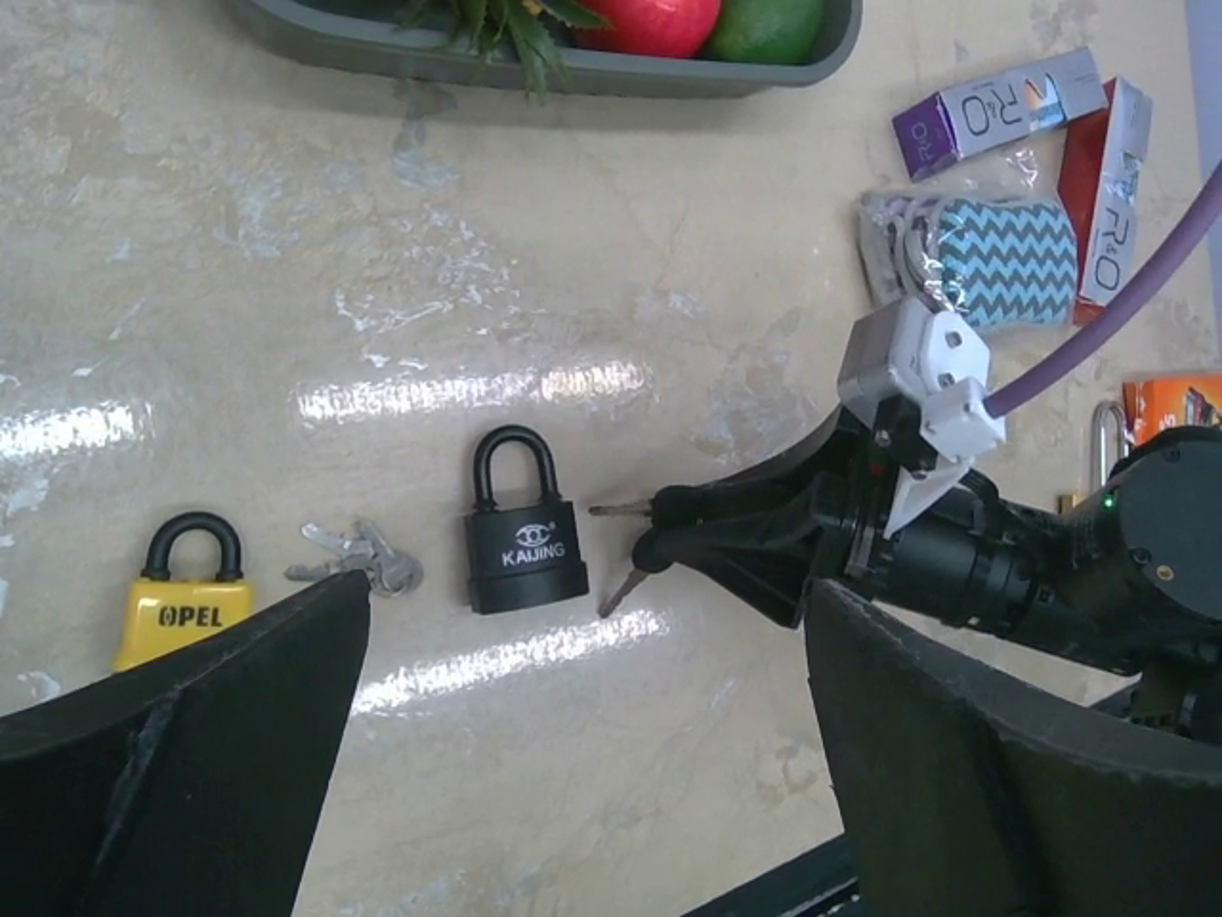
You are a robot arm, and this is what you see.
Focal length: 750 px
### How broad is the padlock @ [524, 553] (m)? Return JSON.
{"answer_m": 0.052}

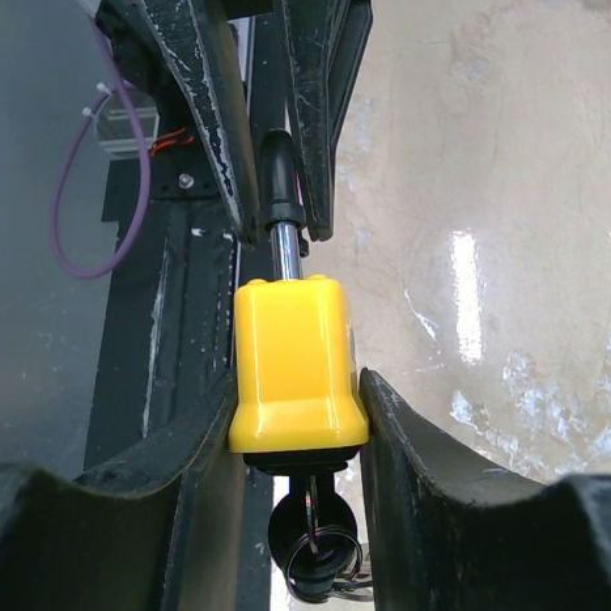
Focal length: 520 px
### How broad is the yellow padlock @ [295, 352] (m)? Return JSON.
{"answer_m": 0.023}

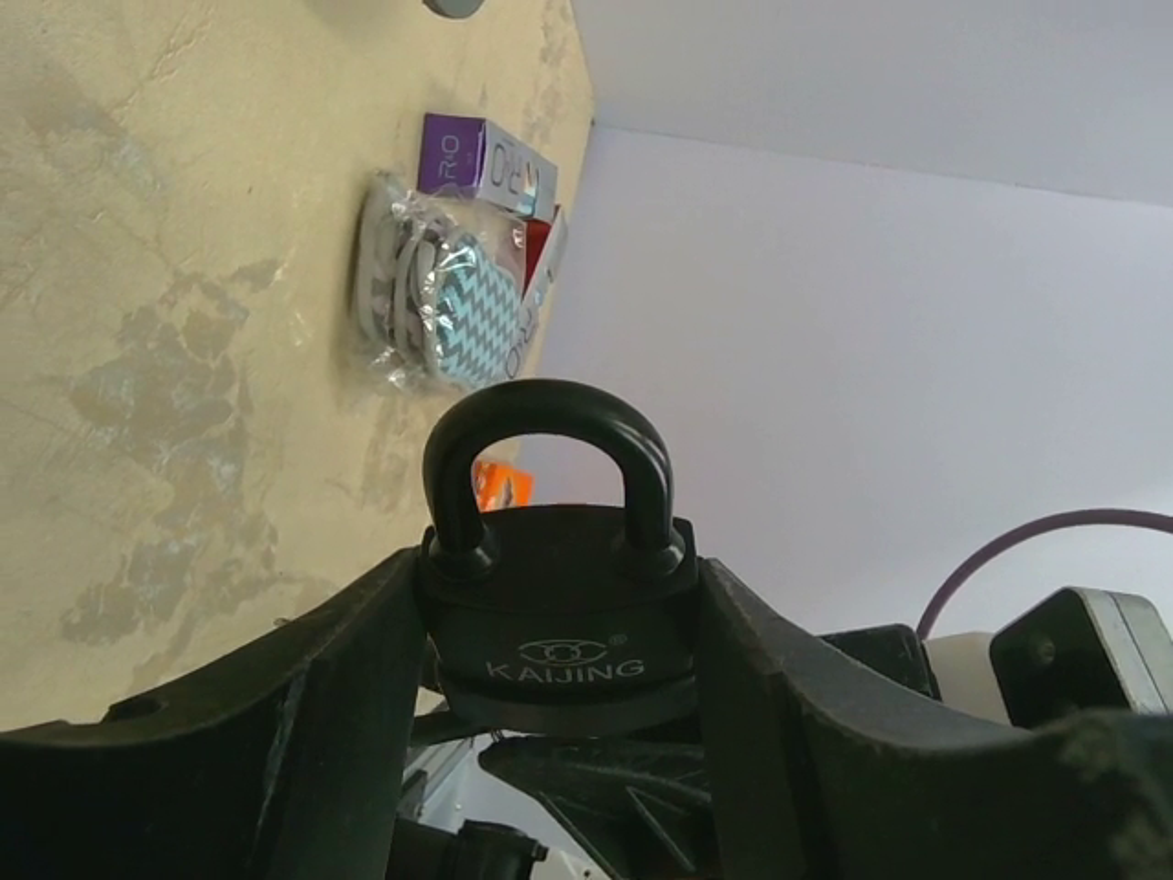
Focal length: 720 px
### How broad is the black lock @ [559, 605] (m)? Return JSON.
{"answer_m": 0.050}

